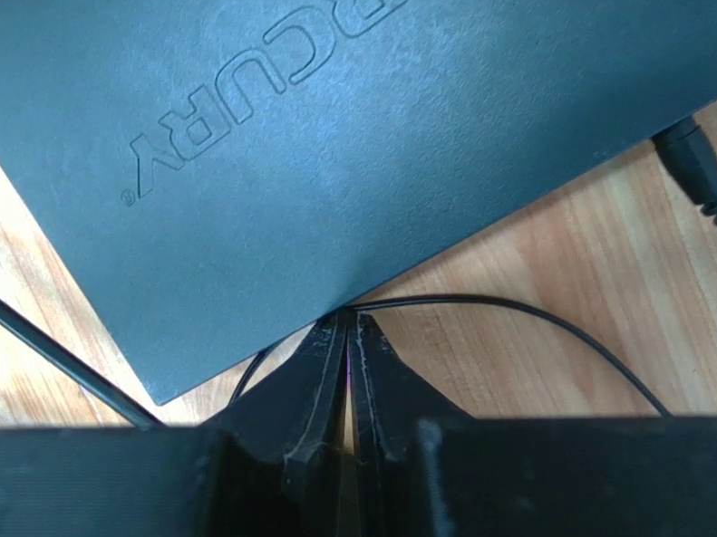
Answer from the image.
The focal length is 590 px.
Operator: How far off is the round black plug at x=690, y=163 from the spot at x=207, y=11 in centimetres? Reply in plain English.
Robot: Measured in 3D, the distance from the spot at x=207, y=11 to the round black plug at x=690, y=163 is 9.9 centimetres.
Operator: Estimate the camera's range to the spot at x=77, y=321. Report lengths in centimetres. Reply in plain English.
Robot: The range from the camera to the spot at x=77, y=321 is 17.7 centimetres.
Operator: Compute the depth of the spot at x=528, y=183 in camera coordinates. Report lengths in centimetres. Reply in plain English.
Robot: The distance between the camera and the spot at x=528, y=183 comes out to 11.0 centimetres.
Operator: What's the camera's distance to the round black plug at x=690, y=163 in centimetres? Reply in plain English.
Robot: Along the camera's viewing axis, the round black plug at x=690, y=163 is 11.3 centimetres out.
